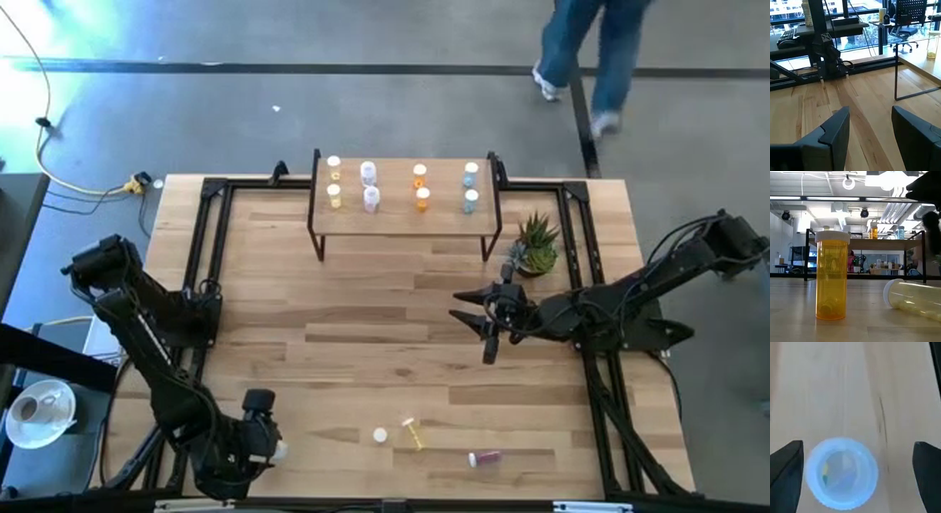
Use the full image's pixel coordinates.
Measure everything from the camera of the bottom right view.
> Distance, the white-capped bottle near (x=841, y=473) to pixel (x=888, y=485)?
A) 15.7 cm B) 7.9 cm C) 22.3 cm D) 11.1 cm
B
> Of the two, pixel (x=801, y=435) and the white-capped bottle near (x=841, y=473), which one is farther back?
A) pixel (x=801, y=435) B) the white-capped bottle near (x=841, y=473)
A
> What's the camera depth reading for pixel (x=936, y=485)?
A) 2.6 cm B) 4.9 cm C) 9.1 cm
C
> In this picture, how far from the camera is pixel (x=917, y=450)?
A) 22.2 cm B) 10.7 cm
B
> Which sits closer to the camera, pixel (x=836, y=492) or pixel (x=826, y=359), in this frame?
A) pixel (x=826, y=359) B) pixel (x=836, y=492)
B
> At what distance from the camera does pixel (x=888, y=485) appear?
A) 111.5 cm B) 61.4 cm C) 18.6 cm D) 33.8 cm
C
> What distance separates pixel (x=936, y=485) from pixel (x=917, y=450)?
A) 3.7 cm B) 1.9 cm
B
